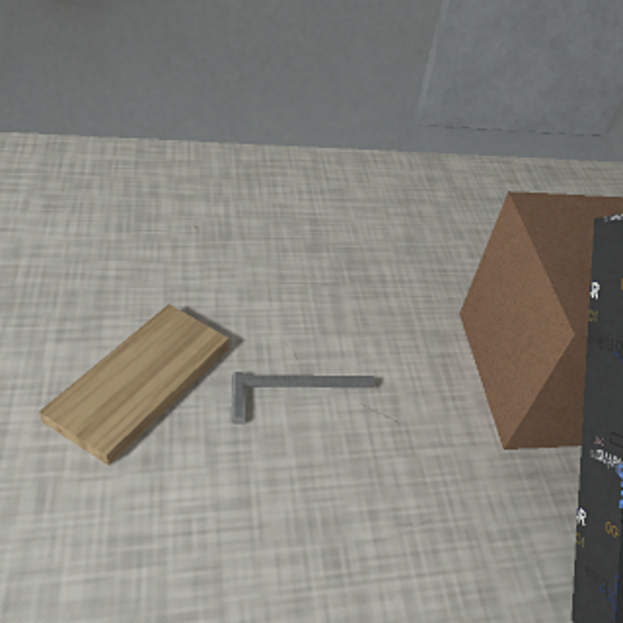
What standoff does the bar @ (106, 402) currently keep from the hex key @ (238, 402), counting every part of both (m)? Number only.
0.01
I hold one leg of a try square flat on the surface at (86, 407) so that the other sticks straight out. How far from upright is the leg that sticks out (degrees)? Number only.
0
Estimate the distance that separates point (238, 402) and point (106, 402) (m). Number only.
0.05
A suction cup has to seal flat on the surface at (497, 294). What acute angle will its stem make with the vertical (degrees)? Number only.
90
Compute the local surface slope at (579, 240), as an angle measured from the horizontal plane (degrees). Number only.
0
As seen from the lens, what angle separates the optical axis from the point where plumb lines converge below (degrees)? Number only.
44
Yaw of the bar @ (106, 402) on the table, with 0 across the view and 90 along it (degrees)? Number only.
57
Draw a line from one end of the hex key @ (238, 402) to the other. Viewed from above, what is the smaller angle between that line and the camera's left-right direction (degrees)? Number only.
3
